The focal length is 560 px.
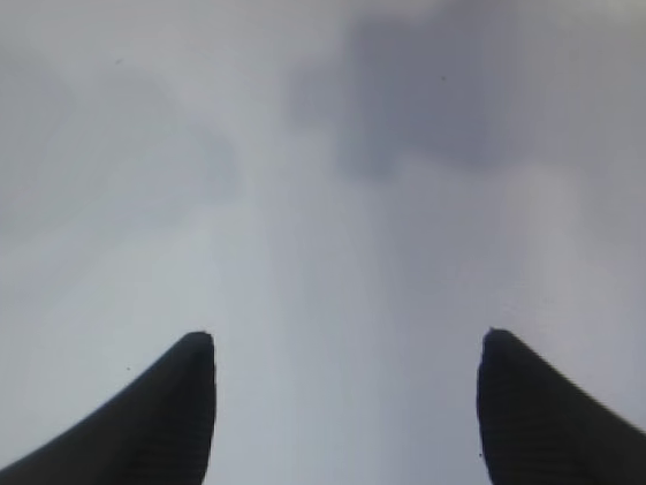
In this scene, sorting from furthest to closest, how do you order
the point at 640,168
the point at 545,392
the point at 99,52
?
the point at 640,168 → the point at 99,52 → the point at 545,392

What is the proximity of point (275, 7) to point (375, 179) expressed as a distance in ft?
0.257

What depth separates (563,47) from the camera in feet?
0.763

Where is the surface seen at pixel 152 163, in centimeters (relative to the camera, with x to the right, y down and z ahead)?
(-6.7, -3.1, 22.5)

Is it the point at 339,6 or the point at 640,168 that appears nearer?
the point at 339,6

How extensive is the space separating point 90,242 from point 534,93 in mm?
191

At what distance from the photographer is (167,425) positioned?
0.092m

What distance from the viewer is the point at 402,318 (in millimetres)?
243

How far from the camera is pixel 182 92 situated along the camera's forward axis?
22.2 cm

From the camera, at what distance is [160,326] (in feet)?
0.771

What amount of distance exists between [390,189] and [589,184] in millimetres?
86

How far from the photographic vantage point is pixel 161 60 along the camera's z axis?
0.721 ft

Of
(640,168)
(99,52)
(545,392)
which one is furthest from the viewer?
(640,168)

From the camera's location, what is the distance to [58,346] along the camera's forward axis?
233mm

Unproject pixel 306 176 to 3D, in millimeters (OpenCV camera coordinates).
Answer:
(-7, -27, 231)

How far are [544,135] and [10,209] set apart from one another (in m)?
0.217

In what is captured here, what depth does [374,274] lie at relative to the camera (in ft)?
0.786

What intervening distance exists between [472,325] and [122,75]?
17.6 cm

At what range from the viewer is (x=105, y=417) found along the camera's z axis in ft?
0.283

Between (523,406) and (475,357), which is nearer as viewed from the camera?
(523,406)

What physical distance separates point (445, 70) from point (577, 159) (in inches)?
2.72

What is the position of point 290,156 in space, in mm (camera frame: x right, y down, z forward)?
(-13, -35, 229)

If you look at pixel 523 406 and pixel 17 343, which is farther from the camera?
pixel 17 343
